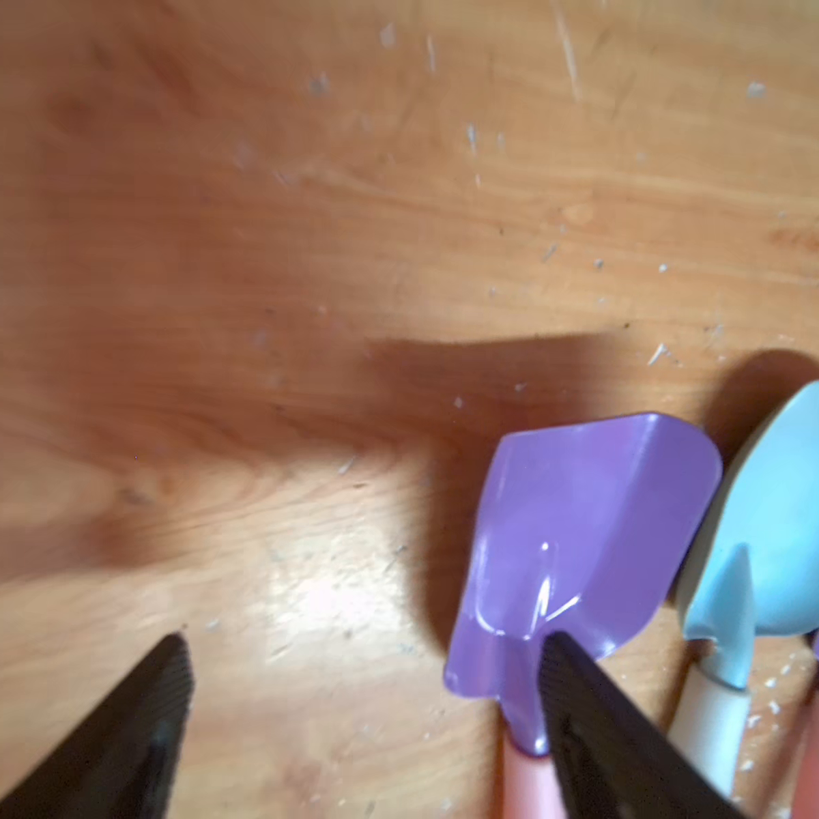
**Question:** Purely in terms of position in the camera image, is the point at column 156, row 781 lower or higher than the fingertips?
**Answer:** Lower.

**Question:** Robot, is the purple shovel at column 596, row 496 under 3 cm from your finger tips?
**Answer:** No.

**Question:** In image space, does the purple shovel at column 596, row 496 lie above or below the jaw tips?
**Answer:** Above.

